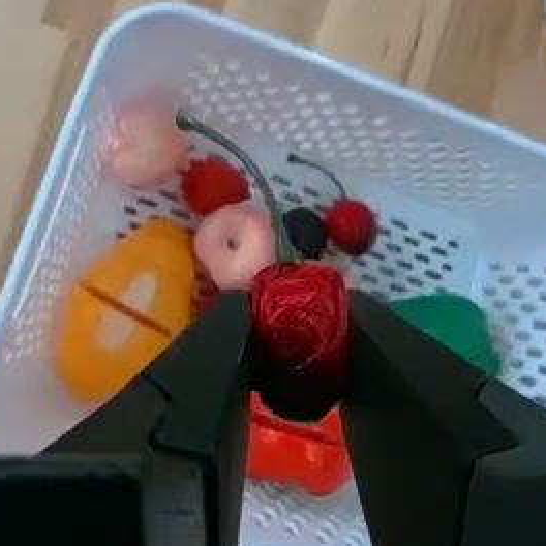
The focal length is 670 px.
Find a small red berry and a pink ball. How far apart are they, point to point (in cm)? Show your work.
Small red berry: at (211, 187), depth ≈ 26.5 cm
Pink ball: at (238, 245), depth ≈ 24.9 cm
Offset in the image plane ≈ 2.4 cm
Depth offset = 26.5 − 24.9 = 1.6 cm
Straight-line distance = √(offset in the image plane² + depth offset²) = √(2.4² + 1.6²) = 2.9 cm
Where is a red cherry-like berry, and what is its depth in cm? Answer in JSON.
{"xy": [348, 224], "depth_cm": 27.5}
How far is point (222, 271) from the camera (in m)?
0.25
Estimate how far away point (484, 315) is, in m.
0.29
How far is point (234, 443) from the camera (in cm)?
6.8
